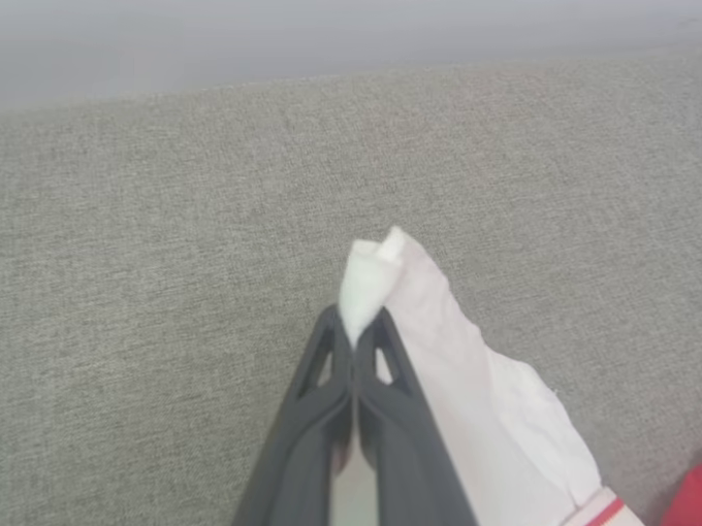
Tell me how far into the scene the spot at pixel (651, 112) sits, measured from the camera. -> 0.300 m
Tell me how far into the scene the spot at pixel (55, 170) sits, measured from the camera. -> 0.228 m
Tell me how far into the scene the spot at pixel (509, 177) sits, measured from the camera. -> 0.258 m
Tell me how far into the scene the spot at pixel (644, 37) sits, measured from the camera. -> 0.511 m
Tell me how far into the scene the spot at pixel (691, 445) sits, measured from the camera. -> 0.203 m
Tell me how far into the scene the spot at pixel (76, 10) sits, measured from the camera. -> 0.369 m
